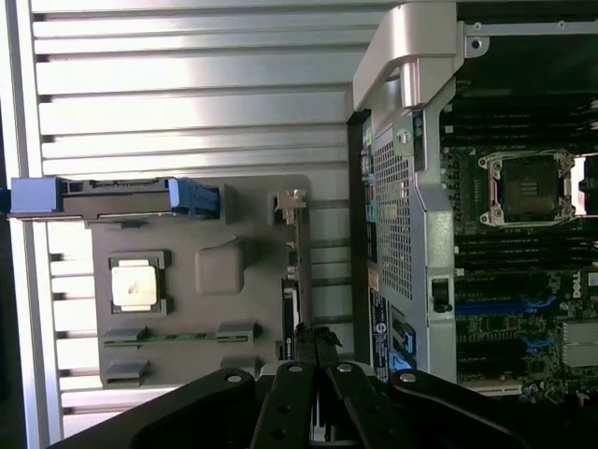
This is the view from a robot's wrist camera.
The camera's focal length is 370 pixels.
Kindly provide the distance between the gpu @ [290, 304] and the spot at pixel [485, 137]. Measure in cm. Tell me briefly.
approx 25.2cm
Does the spot at pixel [90, 197] appear closer to the camera than the gpu @ [290, 304] in this picture?
yes
farther from camera: the spot at pixel [421, 305] or the spot at pixel [323, 117]? Tell me briefly.
The spot at pixel [323, 117] is farther.
Relative to the camera, is the spot at pixel [413, 154] farther off than the spot at pixel [146, 320]?
no
how far away is the spot at pixel [461, 126] from the camera in this shot
Measure in cm. Tell me briefly.
About 35.8cm.
